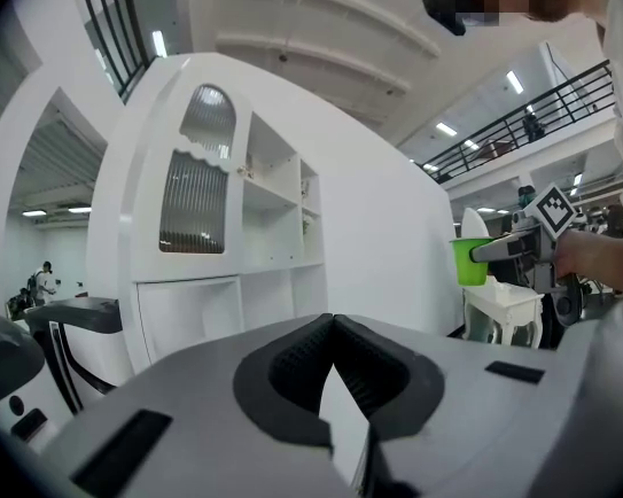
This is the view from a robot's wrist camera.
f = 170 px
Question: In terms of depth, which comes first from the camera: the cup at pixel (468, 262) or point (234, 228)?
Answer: the cup at pixel (468, 262)

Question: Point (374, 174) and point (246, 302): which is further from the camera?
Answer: point (374, 174)

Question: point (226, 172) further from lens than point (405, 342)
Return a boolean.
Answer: true

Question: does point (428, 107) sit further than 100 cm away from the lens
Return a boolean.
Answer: true

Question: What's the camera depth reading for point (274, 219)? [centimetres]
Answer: 96.5 cm

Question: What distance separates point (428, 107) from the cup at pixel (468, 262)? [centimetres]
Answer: 496.1 cm

